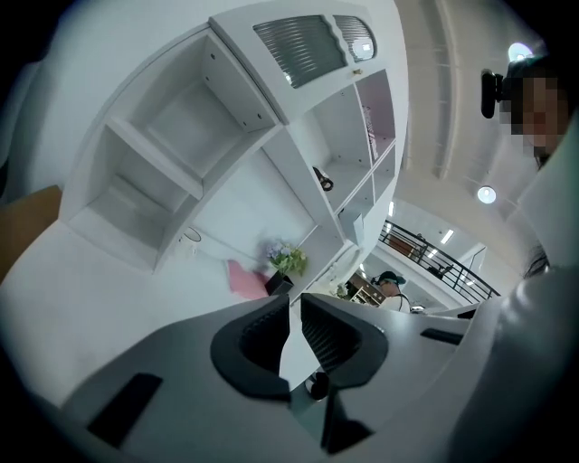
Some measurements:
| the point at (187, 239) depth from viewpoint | 39.5 centimeters |
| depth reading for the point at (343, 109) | 42.9 centimeters |
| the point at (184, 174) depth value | 27.1 centimeters |
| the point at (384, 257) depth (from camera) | 382.0 centimeters |
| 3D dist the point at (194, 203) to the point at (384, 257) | 488.2 centimeters |
